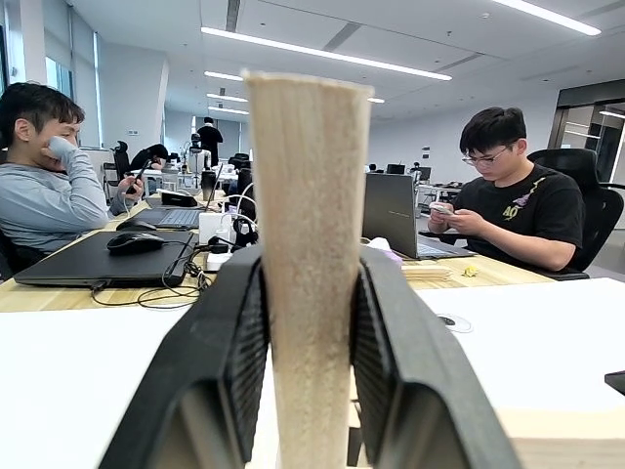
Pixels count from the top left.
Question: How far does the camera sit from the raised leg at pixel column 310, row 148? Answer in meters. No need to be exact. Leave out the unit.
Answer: 0.06

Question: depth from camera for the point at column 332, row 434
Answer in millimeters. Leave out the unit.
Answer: 90

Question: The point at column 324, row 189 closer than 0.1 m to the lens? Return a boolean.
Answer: true

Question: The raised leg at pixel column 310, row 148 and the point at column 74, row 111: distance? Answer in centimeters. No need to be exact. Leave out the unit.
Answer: 124

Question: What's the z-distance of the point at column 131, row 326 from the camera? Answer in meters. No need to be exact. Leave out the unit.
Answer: 0.36

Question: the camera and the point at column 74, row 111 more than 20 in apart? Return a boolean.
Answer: true

